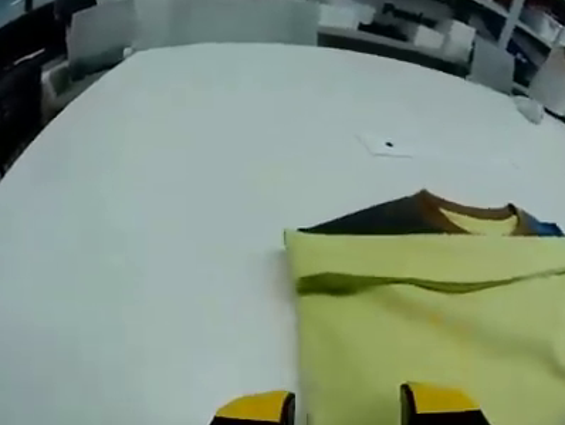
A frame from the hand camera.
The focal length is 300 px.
Between point 324,354 and point 469,205, the one that lies farther from the camera is point 469,205.
As the crow flies, point 166,370 to the garment at pixel 457,326 is 166 mm.
Straight-line distance, point 538,155 to point 469,205: 373 mm.
A string stretched from point 324,354 to point 165,284 would measure 103 mm.
The estimated depth of the garment at pixel 457,326 from the camera is 146 mm.
